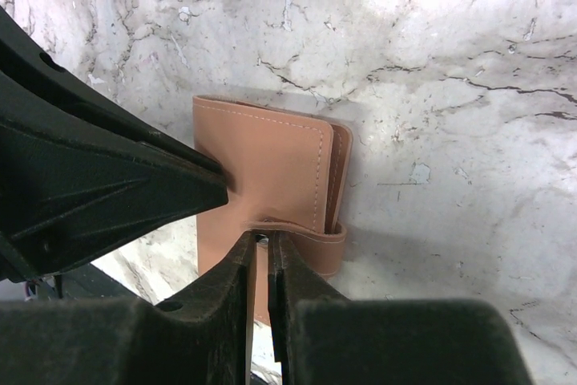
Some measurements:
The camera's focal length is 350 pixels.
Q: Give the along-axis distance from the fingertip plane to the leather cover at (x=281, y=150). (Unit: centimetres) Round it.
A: 2
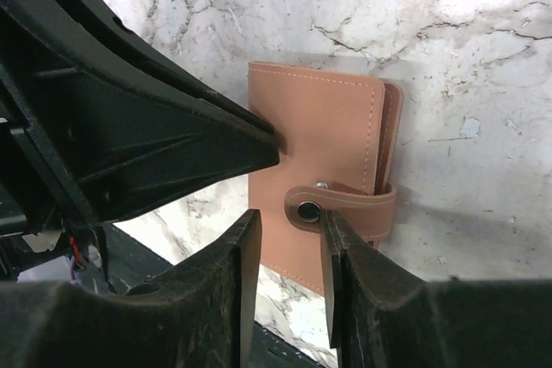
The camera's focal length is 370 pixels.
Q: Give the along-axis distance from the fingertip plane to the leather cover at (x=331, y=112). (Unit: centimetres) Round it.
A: 3
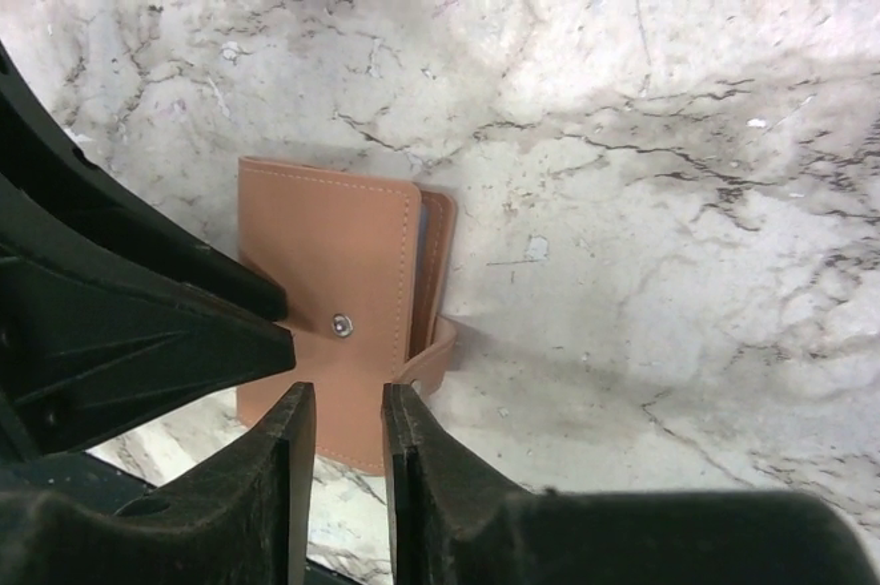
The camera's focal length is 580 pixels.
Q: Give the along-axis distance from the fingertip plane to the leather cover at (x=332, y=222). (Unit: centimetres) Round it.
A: 6
